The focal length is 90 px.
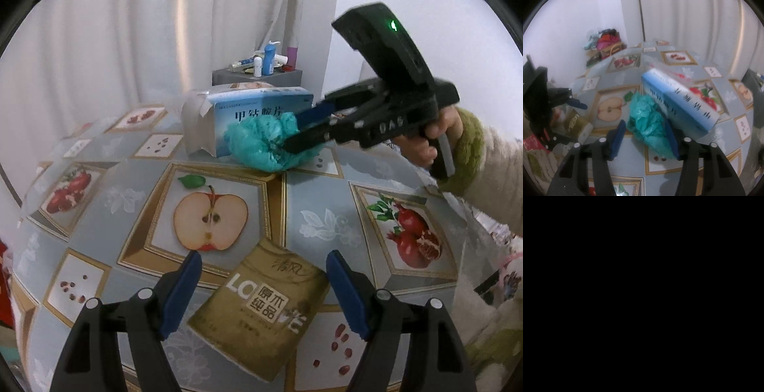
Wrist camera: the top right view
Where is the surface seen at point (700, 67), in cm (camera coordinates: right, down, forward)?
(16.3, -9.6, 23.4)

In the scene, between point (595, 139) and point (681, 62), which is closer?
point (595, 139)

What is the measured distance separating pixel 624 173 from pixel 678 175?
0.069 meters

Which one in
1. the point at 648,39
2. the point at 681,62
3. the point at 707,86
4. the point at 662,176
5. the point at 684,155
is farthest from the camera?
the point at 648,39

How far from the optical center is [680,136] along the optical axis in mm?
79

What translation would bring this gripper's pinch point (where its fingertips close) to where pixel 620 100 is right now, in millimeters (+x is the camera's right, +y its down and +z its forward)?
(-50, -34, 43)

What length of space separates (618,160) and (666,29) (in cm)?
114.0

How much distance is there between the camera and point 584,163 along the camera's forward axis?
48mm

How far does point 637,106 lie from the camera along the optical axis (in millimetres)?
118

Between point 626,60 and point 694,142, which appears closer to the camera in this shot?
point 694,142

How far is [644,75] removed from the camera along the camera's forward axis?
125 mm

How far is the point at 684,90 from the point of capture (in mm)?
100

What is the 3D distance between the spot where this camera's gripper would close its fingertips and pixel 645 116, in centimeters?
2.4

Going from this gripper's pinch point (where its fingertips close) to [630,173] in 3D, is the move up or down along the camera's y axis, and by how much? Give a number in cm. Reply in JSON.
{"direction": "down", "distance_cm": 5.6}

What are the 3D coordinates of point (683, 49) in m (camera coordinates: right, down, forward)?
(0.162, -0.221, 0.342)

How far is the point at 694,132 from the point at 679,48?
38.2cm

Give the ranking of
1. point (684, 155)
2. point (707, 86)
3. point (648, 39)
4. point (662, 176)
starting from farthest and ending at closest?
point (648, 39)
point (707, 86)
point (662, 176)
point (684, 155)

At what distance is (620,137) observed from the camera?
8.8 centimetres

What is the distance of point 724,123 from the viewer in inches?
4.61

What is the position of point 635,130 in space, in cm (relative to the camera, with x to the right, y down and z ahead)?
(-1.4, 3.9, 11.2)

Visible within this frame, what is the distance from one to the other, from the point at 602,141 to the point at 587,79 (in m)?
0.246

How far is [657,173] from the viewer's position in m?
0.088

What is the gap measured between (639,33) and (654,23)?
1.062 ft

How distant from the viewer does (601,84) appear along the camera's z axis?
21.7cm

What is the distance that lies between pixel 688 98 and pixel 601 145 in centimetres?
9.6

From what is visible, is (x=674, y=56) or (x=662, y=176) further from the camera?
(x=674, y=56)

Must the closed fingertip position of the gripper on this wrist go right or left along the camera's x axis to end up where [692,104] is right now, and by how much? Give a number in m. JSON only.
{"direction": "right", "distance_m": 0.046}
